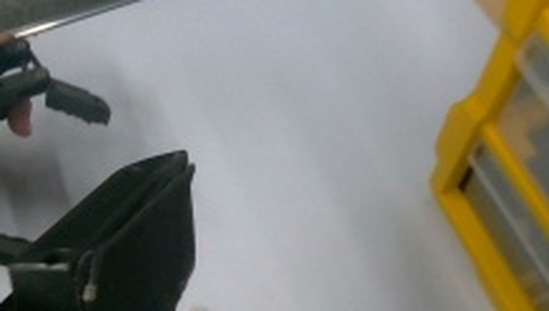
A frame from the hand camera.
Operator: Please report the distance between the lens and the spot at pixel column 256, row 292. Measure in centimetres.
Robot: 39.0 cm
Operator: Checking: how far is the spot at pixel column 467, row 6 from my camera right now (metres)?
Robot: 0.496 m
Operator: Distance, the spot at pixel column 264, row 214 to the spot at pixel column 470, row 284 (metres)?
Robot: 0.160 m
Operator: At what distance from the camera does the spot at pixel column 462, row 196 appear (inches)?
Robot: 15.0 in
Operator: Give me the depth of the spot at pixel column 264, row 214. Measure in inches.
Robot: 16.4 in
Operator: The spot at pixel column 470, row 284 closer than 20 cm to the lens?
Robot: No
